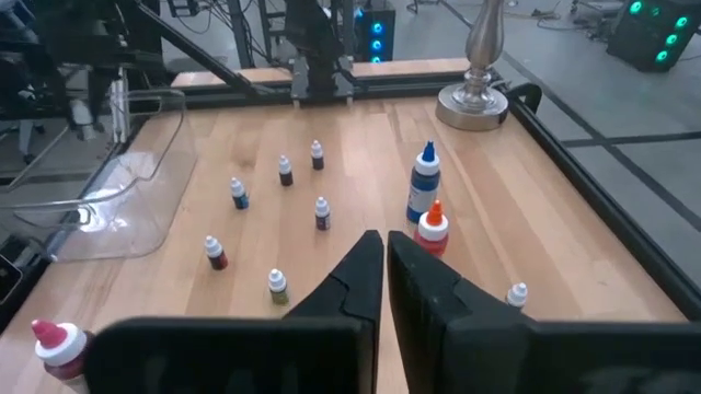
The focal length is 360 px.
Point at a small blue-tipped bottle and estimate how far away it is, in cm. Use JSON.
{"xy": [427, 165], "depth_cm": 41.7}
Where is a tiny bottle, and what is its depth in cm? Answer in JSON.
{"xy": [276, 278], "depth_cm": 36.6}
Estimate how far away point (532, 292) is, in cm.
39.1
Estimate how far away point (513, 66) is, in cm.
287.2
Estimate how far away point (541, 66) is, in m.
2.860
